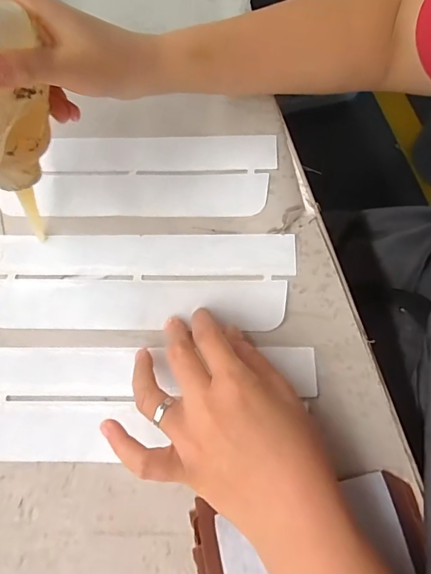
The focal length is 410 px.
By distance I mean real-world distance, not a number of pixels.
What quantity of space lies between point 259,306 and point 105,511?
0.159 metres

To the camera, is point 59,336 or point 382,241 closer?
point 59,336

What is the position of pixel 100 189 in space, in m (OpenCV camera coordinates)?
(-0.092, -0.081, 0.317)

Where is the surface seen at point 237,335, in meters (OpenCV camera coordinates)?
(0.015, 0.028, 0.278)

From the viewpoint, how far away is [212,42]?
26.6cm

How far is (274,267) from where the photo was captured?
0.972 feet

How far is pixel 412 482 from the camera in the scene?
0.274 m

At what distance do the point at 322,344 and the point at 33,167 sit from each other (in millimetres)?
228

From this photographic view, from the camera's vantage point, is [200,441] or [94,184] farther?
[94,184]

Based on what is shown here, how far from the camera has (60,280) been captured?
12.12 inches

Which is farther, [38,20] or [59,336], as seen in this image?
[59,336]

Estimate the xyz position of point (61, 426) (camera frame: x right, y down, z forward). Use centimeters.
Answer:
(-10.0, 8.6, 29.3)

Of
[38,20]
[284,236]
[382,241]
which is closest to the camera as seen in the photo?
[38,20]

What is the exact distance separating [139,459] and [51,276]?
14.6 cm

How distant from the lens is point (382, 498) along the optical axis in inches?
10.74

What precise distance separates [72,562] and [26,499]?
46 millimetres

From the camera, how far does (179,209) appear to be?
312 mm

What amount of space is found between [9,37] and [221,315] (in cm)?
21.7

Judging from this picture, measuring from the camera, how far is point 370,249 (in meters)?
0.462

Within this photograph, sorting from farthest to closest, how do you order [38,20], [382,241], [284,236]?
[382,241] → [284,236] → [38,20]

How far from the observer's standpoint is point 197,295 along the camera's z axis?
30.2 cm

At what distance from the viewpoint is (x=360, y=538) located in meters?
0.218

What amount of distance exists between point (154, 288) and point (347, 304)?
13.8 cm
